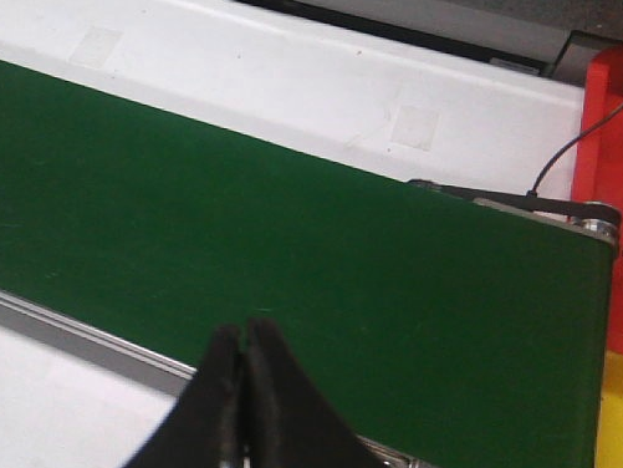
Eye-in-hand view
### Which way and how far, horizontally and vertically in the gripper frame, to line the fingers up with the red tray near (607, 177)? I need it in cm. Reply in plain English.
Move the gripper 25.6 cm right and 6.6 cm down.

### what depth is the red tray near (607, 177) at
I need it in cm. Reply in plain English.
The camera is 43.9 cm from the red tray.

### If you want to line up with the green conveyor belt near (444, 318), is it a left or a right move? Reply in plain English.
Confirmed: right.

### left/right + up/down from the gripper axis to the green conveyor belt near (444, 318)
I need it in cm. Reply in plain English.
Go 10.1 cm right and 9.5 cm down.

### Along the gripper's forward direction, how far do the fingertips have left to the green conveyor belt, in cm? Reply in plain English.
17.8 cm or so.

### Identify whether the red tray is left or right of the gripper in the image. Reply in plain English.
Right!

